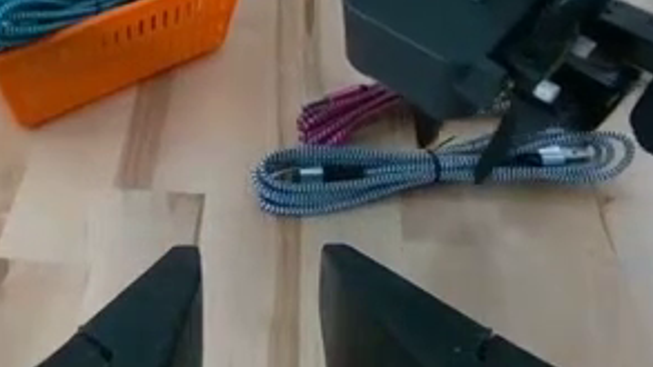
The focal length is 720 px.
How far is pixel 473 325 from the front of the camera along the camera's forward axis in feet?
0.270

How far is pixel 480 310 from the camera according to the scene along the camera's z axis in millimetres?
303

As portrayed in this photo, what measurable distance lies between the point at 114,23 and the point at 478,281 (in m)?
0.198

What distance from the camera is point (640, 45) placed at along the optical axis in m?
0.247

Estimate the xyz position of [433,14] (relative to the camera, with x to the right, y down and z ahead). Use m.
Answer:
(0.029, -0.047, 0.207)

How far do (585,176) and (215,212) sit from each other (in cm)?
17.0

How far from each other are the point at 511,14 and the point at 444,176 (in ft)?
0.475

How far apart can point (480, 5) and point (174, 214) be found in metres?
0.169

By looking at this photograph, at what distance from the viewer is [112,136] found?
0.348 metres

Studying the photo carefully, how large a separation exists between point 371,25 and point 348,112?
0.490 feet

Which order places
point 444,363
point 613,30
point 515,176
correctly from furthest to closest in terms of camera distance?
point 515,176 → point 613,30 → point 444,363

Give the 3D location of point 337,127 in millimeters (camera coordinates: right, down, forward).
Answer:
(4, -27, 353)

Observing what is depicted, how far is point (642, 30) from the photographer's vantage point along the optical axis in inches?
9.78

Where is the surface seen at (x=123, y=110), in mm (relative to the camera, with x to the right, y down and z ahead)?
(-105, -38, 361)

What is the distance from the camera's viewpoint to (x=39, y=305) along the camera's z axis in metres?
0.279

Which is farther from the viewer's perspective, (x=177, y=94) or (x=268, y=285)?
(x=177, y=94)

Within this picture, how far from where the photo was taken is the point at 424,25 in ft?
0.673

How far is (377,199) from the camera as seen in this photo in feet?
1.108

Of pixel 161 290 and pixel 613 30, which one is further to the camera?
pixel 613 30

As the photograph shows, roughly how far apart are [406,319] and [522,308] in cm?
23.6

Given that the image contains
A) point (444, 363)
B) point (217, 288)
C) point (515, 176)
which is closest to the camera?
point (444, 363)

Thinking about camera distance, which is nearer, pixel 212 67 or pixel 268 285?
pixel 268 285

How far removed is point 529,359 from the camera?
0.075 meters
